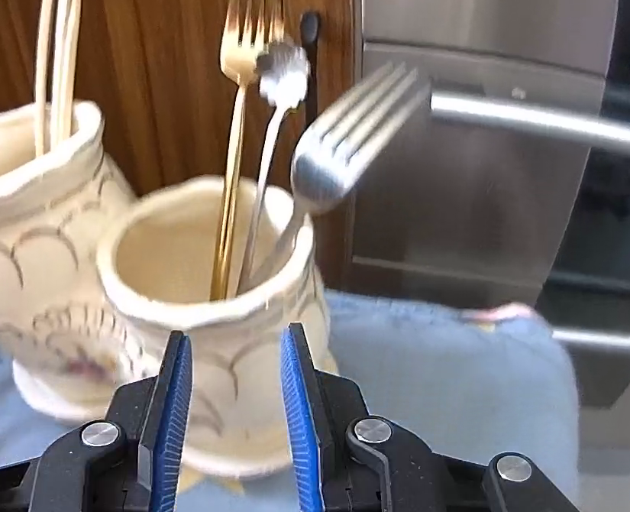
(1) Distance between the spot at column 129, row 333 and the spot at column 589, row 155 please
(1) 197 mm
(2) 105 mm
(3) 369 mm
Solution: 3
(2) Find the distance between the spot at column 479, row 255 and the camera.
(1) 272 mm
(2) 433 mm
Solution: 2
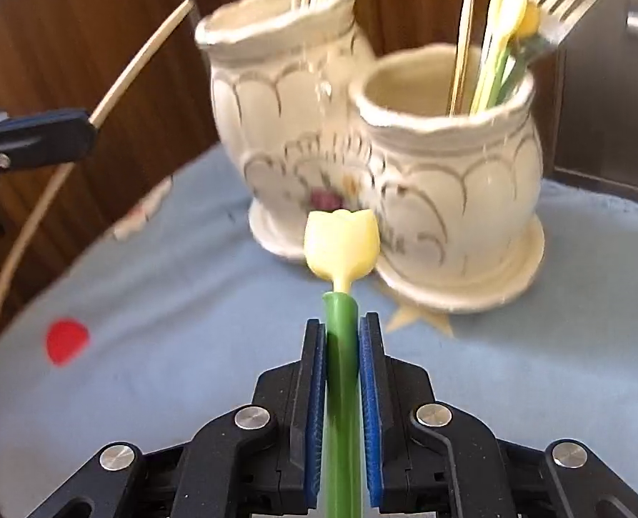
(3) Distance between the spot at column 447, row 341 and the spot at column 214, row 475 please
(1) 175 mm
(2) 105 mm
Solution: 1
(4) Find the distance between the spot at column 319, row 251 and the camera.
(1) 141 mm
(2) 290 mm
Solution: 1
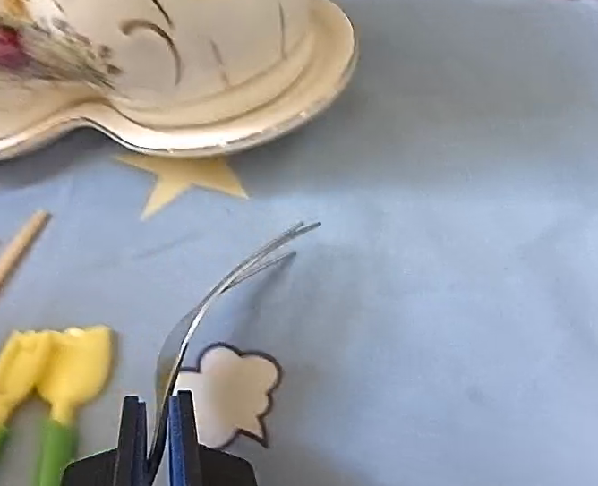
(5) Distance between the spot at column 185, row 21 and the spot at column 88, row 311 please
(1) 59 mm
(2) 38 mm
(3) 92 mm
Solution: 3
(6) Find the distance between the spot at column 164, row 247 and the camera.
(1) 111 mm
(2) 171 mm
Solution: 2
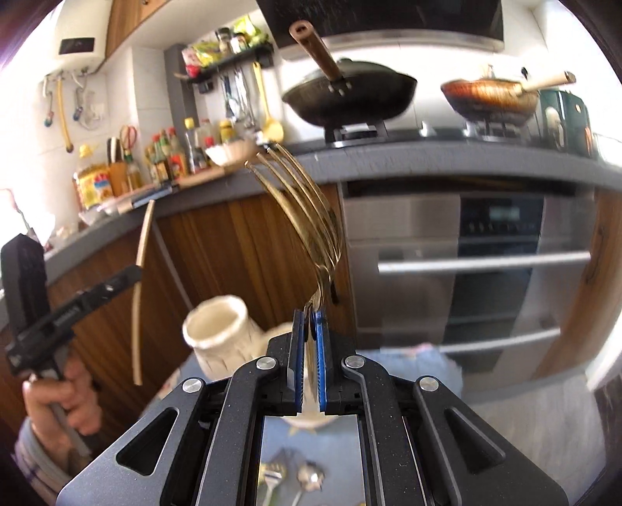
(7) Distance between the spot at column 182, row 338 and the spot at column 171, row 313 please
(1) 85 mm
(2) 121 mm
Solution: 1
(8) Find the distance between the spot at column 439, row 236 and the camera.
(1) 368 mm
(2) 262 mm
Solution: 1
